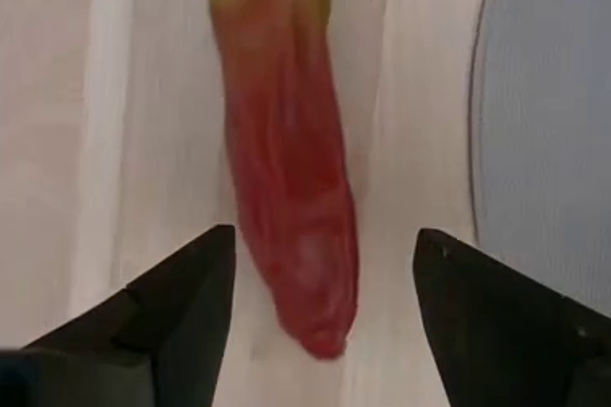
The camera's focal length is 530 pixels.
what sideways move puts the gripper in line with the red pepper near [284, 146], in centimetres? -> left 0.9
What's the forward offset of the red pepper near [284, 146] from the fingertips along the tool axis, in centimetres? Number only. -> 4.7
